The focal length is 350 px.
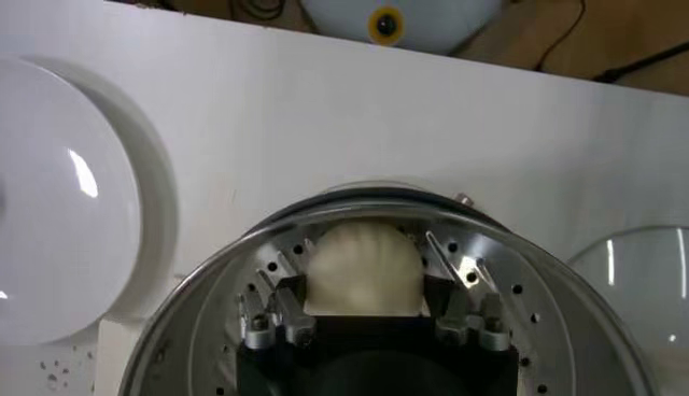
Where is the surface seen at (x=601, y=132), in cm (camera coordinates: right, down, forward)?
(27.0, -7.1, 37.3)

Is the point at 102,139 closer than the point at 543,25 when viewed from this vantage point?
Yes

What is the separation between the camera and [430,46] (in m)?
0.89

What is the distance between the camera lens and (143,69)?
38.4 centimetres

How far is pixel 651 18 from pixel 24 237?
5.042 feet

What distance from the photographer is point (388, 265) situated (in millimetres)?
221

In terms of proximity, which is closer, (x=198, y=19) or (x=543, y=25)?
(x=198, y=19)

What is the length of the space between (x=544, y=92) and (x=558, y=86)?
0.01 meters

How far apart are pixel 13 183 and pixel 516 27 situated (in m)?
1.22

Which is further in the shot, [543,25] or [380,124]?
[543,25]

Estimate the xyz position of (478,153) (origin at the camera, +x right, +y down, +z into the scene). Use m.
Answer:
(0.141, -0.050, 0.381)

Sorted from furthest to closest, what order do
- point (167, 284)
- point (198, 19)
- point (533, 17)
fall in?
point (533, 17), point (167, 284), point (198, 19)

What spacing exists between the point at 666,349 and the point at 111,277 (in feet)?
2.10

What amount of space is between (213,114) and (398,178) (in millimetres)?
216

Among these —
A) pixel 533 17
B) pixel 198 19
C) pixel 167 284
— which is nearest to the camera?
pixel 198 19

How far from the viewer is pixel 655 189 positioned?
0.38 meters

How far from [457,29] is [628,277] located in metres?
0.71

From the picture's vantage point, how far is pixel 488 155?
0.38 meters

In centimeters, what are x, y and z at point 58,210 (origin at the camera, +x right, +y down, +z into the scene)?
(-33.7, 1.3, 40.6)

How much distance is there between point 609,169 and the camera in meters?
0.38

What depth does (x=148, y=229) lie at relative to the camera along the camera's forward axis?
0.41 meters

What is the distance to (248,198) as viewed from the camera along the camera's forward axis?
1.307ft

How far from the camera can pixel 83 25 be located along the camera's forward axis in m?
0.38
